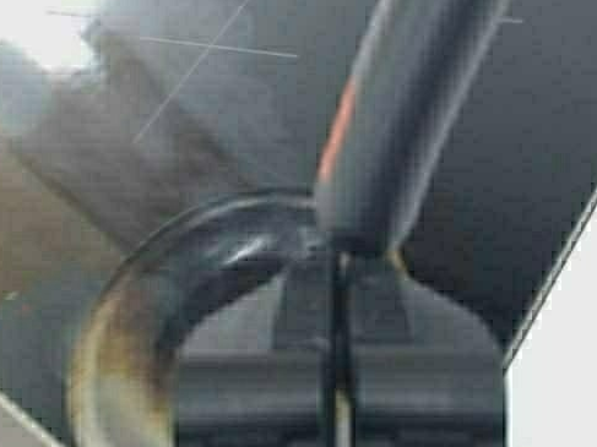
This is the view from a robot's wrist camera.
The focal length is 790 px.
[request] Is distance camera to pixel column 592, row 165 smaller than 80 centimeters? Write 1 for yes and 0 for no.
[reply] 1
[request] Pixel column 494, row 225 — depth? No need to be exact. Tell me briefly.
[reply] About 44 centimeters from the camera.
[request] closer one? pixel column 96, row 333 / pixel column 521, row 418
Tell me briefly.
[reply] Should be pixel column 521, row 418.
